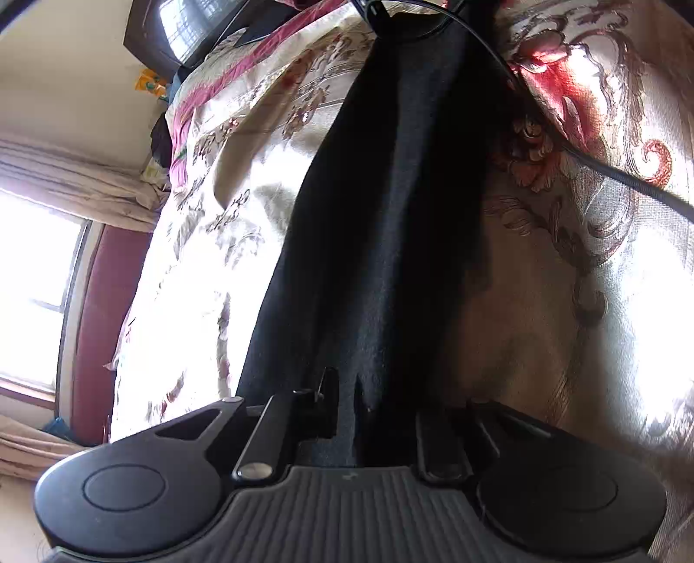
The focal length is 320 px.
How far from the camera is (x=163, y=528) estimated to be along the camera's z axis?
0.127 feet

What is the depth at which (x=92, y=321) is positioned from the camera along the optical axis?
65.66 inches

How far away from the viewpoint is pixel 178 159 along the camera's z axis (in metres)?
0.77

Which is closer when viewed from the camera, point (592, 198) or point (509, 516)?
point (509, 516)

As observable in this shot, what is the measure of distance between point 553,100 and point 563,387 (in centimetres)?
12.5

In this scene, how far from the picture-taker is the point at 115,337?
5.708ft

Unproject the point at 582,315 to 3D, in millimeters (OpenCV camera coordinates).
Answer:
(89, 6, 99)

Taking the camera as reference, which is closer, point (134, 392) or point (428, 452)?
point (428, 452)

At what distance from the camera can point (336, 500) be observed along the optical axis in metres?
0.05

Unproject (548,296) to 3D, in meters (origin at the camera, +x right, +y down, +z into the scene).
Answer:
(0.084, -0.001, 0.117)

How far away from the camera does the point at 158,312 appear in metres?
0.63

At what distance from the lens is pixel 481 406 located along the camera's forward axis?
86 mm

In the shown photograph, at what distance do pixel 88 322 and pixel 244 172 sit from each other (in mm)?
2032

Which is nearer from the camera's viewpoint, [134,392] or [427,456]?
[427,456]

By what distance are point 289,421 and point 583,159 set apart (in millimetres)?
142

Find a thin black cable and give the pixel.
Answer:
[607, 173]

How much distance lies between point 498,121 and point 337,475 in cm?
18.0

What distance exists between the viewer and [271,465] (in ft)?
0.20
